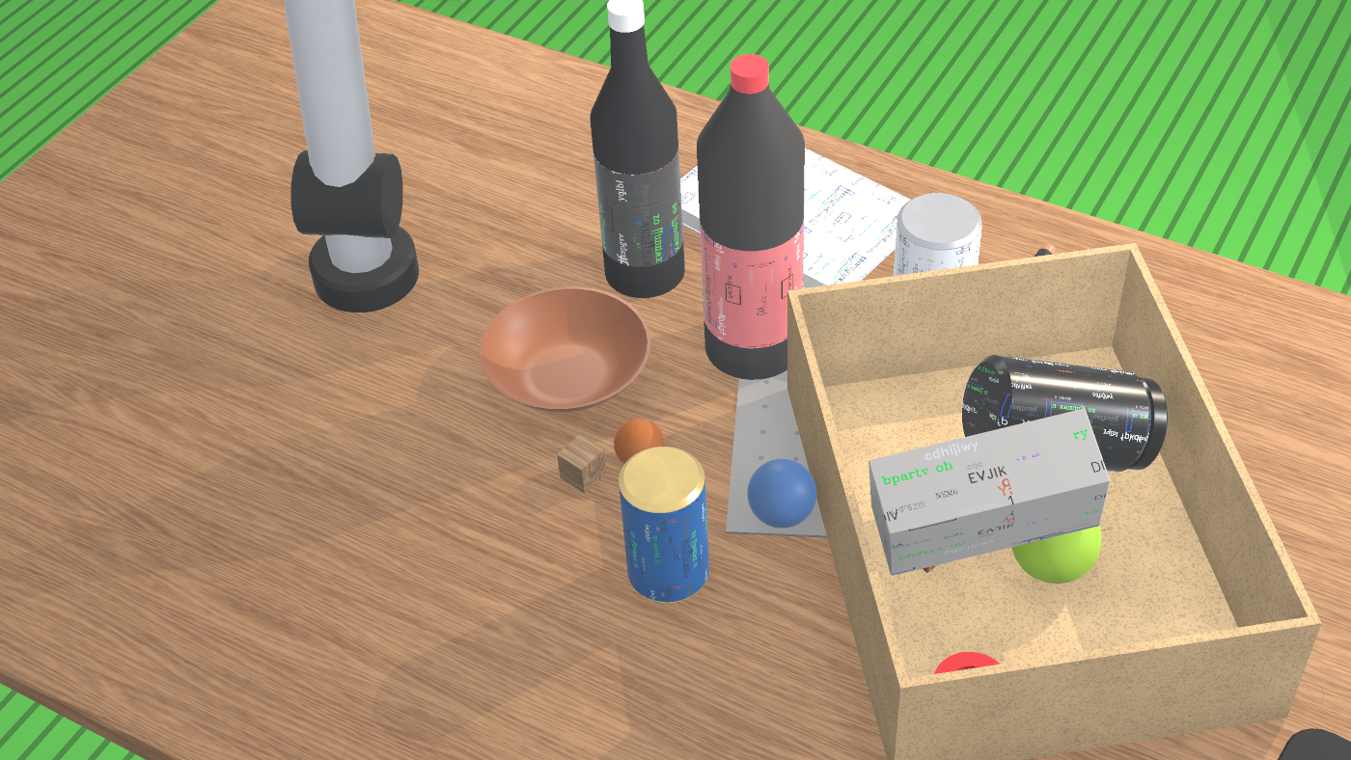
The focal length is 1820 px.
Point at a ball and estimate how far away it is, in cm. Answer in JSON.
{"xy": [782, 493], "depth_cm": 145.6}
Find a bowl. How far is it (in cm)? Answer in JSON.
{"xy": [565, 348], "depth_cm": 164.6}
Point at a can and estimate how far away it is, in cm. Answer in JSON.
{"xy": [665, 524], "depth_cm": 137.4}
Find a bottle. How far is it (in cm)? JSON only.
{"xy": [750, 224], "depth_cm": 147.8}
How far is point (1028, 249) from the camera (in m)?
1.717
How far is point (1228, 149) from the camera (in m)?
3.178
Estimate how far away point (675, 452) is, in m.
1.398
